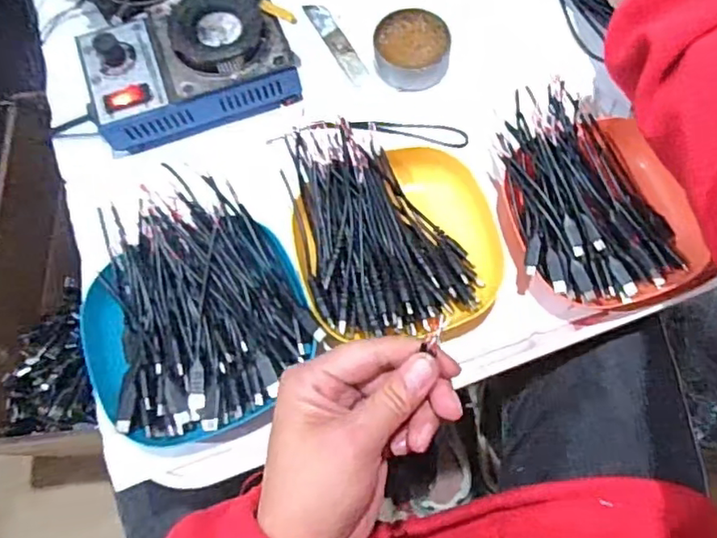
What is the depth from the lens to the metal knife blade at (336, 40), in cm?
52.5
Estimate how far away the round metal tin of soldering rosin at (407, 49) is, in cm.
51.1
